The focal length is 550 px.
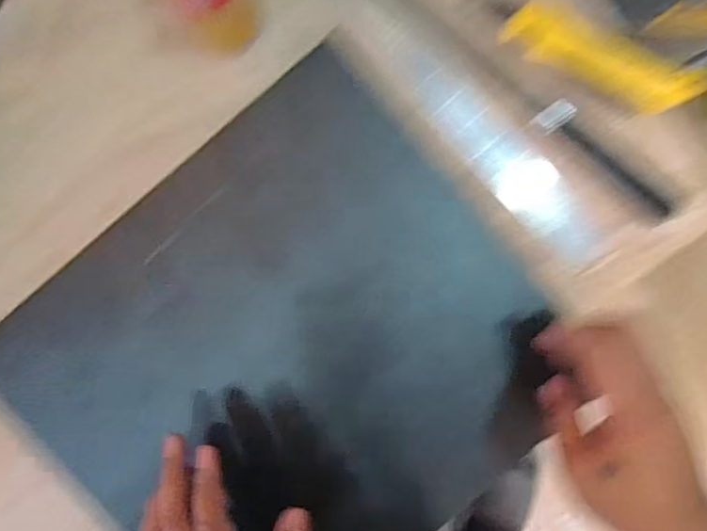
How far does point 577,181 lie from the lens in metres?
0.424

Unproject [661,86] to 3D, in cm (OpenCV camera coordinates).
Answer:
(22.4, -13.0, 39.5)

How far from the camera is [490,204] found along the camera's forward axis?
1.414 feet

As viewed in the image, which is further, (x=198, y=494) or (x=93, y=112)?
(x=93, y=112)

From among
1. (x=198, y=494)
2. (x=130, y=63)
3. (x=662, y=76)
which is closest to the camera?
(x=198, y=494)

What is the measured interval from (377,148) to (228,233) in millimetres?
128

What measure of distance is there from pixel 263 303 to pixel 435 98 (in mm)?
204

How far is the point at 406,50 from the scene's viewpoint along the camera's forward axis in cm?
41.7

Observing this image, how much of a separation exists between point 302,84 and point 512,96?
0.530 feet

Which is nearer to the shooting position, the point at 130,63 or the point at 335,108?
the point at 335,108

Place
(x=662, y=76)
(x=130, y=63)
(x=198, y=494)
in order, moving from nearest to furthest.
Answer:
(x=198, y=494) → (x=662, y=76) → (x=130, y=63)

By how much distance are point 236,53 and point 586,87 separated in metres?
0.266

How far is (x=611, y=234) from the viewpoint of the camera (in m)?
0.423

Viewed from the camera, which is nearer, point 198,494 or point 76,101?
point 198,494

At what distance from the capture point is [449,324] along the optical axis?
432 mm

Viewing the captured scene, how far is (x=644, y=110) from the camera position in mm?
403

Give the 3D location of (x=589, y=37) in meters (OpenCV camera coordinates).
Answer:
(0.175, -0.169, 0.404)

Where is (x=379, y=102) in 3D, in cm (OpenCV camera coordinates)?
(2.0, -12.2, 41.3)

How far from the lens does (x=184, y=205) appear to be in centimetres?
40.7

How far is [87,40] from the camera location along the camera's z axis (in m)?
0.447

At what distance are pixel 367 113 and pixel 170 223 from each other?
16.8 cm

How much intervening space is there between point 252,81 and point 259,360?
0.708 ft

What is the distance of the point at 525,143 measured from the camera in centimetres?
42.6
